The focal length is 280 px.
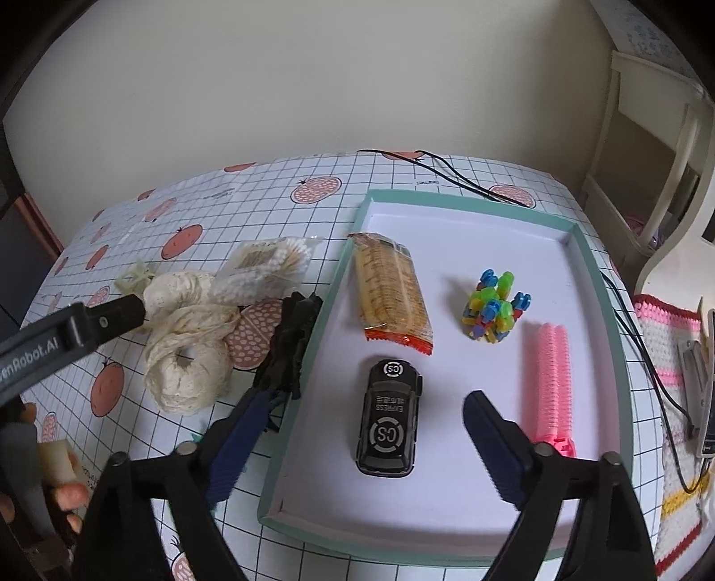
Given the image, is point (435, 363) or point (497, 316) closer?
point (497, 316)

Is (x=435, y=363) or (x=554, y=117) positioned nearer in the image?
(x=435, y=363)

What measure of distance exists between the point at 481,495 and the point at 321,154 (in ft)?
1.56

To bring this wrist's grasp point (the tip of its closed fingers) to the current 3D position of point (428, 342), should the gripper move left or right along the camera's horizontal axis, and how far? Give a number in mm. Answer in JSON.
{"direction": "right", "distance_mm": 43}

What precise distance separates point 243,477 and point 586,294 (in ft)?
1.05

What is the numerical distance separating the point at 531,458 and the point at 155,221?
54.8cm

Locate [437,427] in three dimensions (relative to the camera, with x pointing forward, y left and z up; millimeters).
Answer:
(157, -47, -70)

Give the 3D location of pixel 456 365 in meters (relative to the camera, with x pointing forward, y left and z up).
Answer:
(0.178, -0.064, -0.035)

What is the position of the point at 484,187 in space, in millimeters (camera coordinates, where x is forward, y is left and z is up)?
(308, -160, 166)

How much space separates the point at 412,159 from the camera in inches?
14.13

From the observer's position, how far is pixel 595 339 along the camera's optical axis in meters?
0.17

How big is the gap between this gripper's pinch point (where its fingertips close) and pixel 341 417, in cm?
4.9

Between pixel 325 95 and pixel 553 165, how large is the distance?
413mm

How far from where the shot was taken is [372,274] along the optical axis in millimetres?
188

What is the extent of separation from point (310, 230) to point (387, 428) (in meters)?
0.22

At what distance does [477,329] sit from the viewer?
0.566 ft

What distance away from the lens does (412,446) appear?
132 mm

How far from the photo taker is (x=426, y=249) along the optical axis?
24.2 centimetres

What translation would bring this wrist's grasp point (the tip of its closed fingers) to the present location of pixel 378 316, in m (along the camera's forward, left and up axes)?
(0.038, -0.009, 0.035)

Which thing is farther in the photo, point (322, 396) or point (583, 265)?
point (583, 265)

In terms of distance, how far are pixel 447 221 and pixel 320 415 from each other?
219mm

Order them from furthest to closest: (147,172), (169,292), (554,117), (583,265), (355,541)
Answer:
(147,172) > (554,117) > (583,265) > (169,292) > (355,541)

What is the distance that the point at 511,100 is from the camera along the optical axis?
286 millimetres

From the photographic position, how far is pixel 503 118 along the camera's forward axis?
0.32 meters

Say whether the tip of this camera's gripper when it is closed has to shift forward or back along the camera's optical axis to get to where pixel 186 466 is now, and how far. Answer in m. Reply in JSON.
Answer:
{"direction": "back", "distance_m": 0.073}

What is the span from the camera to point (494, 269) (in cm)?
22.2

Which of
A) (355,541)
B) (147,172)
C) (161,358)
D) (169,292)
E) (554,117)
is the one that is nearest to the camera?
(355,541)
